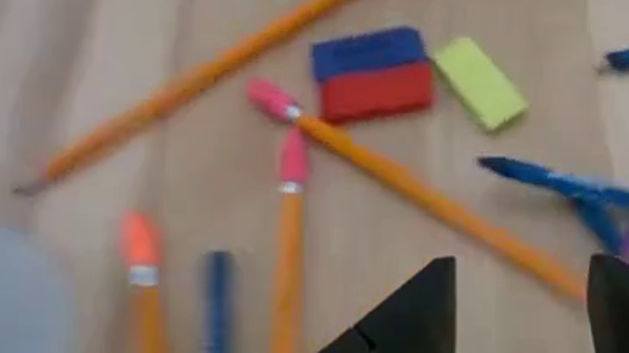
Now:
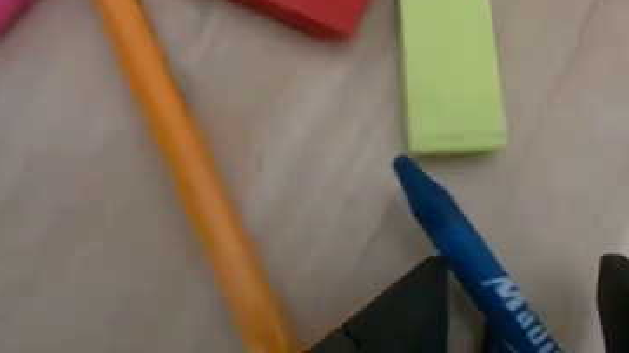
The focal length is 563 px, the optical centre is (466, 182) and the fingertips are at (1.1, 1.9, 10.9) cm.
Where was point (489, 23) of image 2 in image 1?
[488, 60]
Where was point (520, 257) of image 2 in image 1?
[561, 149]
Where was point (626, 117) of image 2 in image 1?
[572, 61]
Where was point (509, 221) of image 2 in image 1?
[548, 137]
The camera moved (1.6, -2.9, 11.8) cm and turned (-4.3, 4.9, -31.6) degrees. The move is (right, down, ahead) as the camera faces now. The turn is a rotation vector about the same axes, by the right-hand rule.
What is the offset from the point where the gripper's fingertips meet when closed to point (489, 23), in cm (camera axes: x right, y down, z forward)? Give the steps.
Same point in image 1: (488, 60)
Lens distortion: small
Corrected for the turn = (488, 60) rotated by (4.3, -4.9, 31.6) degrees = (515, 35)
Parallax in x = 515 - 489 = 26 px
Pixels from centre = 515 - 466 = 49 px
Depth = (focal length * move right - pixels from centre * move ahead) / parallax = (563 * 1.6 - 49 * 11.8) / 26 = (900.8 - 578.2) / 26 = 322.6 / 26 = 12.4 cm
Right of the camera = (x - centre x) * depth / focal length = (489 - 466) * 12.4 / 563 = 0.5 cm
Down from the camera = (y - centre y) * depth / focal length = (23 - 182) * 12.4 / 563 = -3.5 cm
Offset = (right, down, depth) - fingertips = (0.5, -3.5, 12.4) - (1.1, 1.9, 10.9) = (-0.6, -5.4, 1.5) cm
Would the fingertips close on that exact spot? no
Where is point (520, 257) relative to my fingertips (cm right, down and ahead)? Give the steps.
Same point in image 1: (561, 149)
Lens distortion: small
Corrected for the turn = (561, 149) rotated by (4.3, -4.9, 31.6) degrees = (529, 151)
Parallax in y = 151 - 257 = -106 px
Pixels from centre = 151 - 182 = -31 px
Depth = (focal length * move down - pixels from centre * move ahead) / parallax = (563 * (-2.9) - (-31) * 11.8) / (-106) = (-1632.7 - (-365.8)) / (-106) = -1266.9 / (-106) = 12.0 cm
Right of the camera = (x - centre x) * depth / focal length = (520 - 466) * 12.0 / 563 = 1.2 cm
Down from the camera = (y - centre y) * depth / focal length = (257 - 182) * 12.0 / 563 = 1.6 cm
Offset = (right, down, depth) - fingertips = (1.2, 1.6, 12.0) - (1.1, 1.9, 10.9) = (0.1, -0.3, 1.1) cm
Would the fingertips close on that exact spot? maybe
